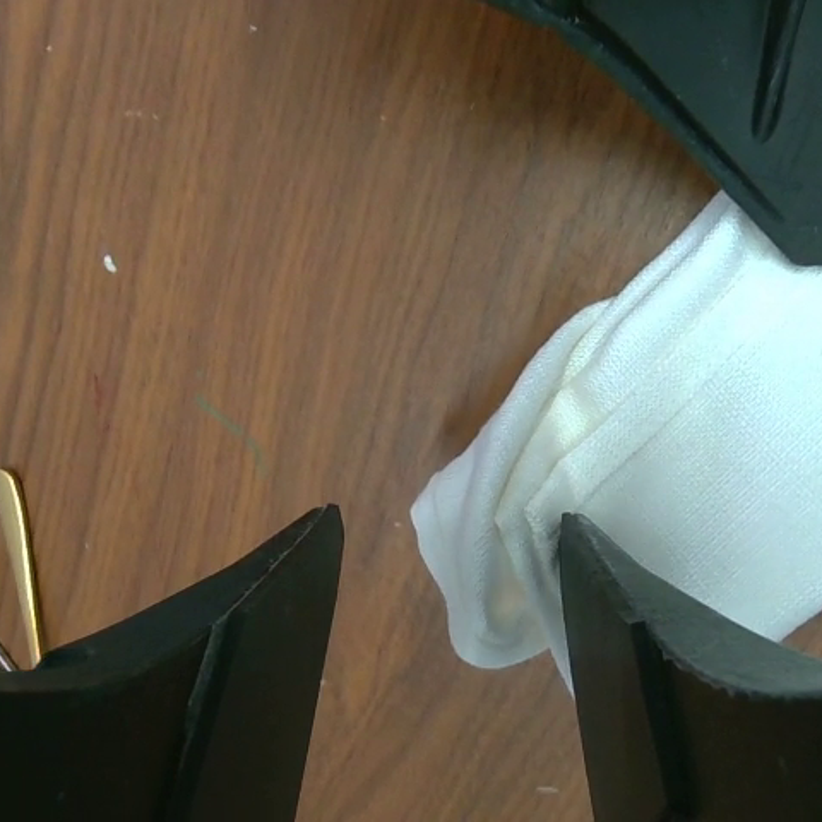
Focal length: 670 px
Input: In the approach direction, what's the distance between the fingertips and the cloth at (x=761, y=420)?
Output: 0.020 meters.
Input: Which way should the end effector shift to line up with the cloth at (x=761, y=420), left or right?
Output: Right.
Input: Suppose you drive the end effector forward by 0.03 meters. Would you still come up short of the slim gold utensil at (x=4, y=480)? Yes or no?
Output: Yes.
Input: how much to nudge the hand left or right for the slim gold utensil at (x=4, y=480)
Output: Left 0.171 meters.
